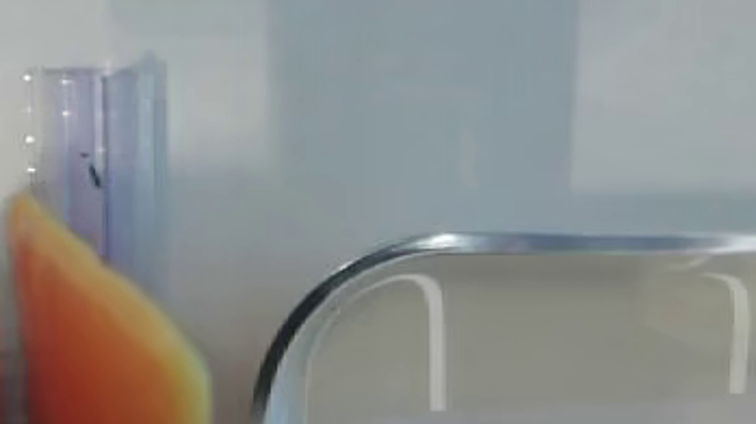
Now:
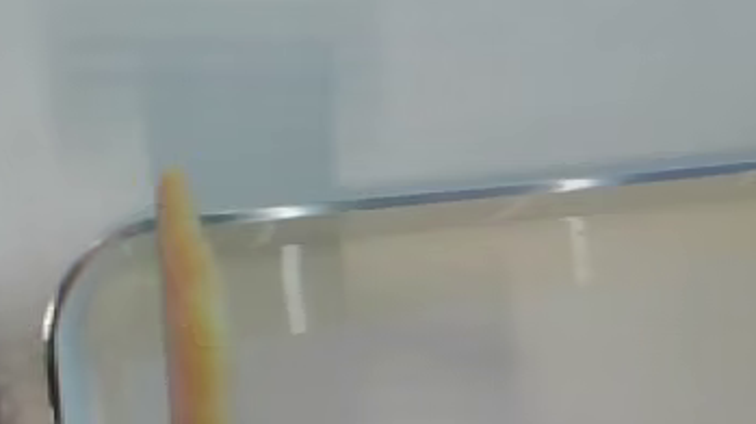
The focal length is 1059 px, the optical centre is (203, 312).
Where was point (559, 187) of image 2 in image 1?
out of view
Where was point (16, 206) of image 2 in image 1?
[227, 177]
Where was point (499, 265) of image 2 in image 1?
out of view
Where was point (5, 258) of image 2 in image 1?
[202, 252]
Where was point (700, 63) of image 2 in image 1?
out of view
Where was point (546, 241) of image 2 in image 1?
out of view
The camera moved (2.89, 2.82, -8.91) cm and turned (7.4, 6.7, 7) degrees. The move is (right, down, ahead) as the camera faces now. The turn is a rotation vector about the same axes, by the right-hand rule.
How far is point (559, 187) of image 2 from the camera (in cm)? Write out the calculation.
In image 1: out of view, so can't triangulate
Estimated depth ~ 28.8 cm
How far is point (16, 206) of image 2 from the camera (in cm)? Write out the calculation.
In image 1: (227, 177)
Lens distortion: small
Corrected for the turn = (227, 177) rotated by (-7.4, -6.7, -7) degrees = (95, 320)
Parallax in y = 320 - 206 = 114 px
Pixels from centre = 320 - 312 = 8 px
Depth = (focal length * move down - pixels from centre * move ahead) / parallax = (1059 * 2.82 - 8 * (-8.91)) / 114 = (2986.38 - (-71.28)) / 114 = 3057.66 / 114 = 26.8 cm
